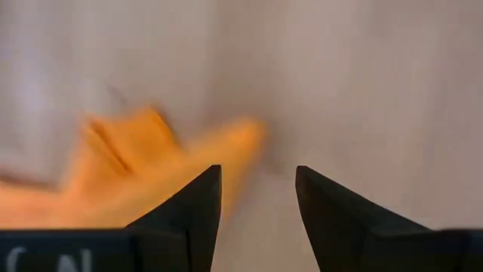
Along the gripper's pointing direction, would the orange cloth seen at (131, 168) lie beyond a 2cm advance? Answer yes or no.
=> Yes.
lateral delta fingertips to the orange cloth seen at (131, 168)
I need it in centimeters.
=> Should be 8.2cm to the left.
